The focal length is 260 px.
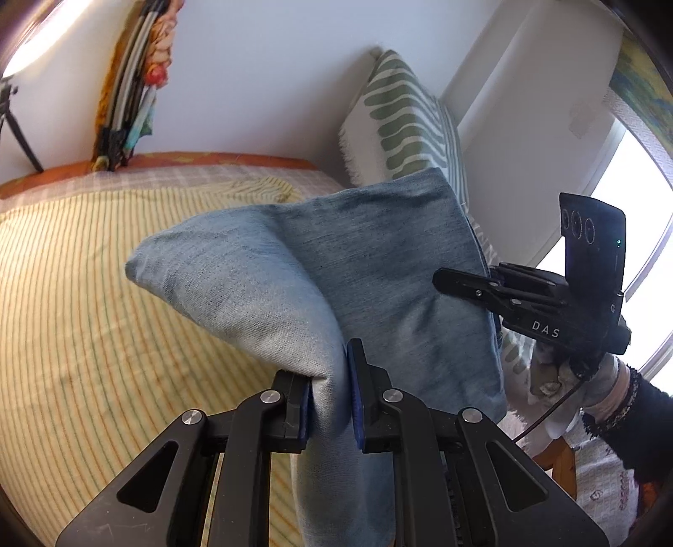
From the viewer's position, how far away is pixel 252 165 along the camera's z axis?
1.646ft

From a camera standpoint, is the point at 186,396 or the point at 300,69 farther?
the point at 300,69

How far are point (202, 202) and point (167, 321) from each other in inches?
7.91

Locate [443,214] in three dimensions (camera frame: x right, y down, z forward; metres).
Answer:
(0.087, -0.051, 0.184)

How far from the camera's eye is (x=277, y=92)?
467 mm

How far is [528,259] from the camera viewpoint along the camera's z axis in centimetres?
111.5

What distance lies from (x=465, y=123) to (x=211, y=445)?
1.319m

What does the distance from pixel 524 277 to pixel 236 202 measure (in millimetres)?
372

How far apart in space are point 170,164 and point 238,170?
0.138m

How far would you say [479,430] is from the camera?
58 mm

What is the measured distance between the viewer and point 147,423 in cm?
12.5

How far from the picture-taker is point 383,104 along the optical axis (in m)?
0.541

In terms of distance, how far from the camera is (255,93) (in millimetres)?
436

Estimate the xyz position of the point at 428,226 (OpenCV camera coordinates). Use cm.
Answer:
(7.5, -4.1, 18.6)

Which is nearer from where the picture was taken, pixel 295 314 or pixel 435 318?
pixel 295 314

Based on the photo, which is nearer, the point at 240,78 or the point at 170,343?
the point at 170,343

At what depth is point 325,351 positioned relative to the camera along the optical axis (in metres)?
0.099

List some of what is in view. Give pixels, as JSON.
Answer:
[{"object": "yellow striped cover", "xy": [84, 295]}]
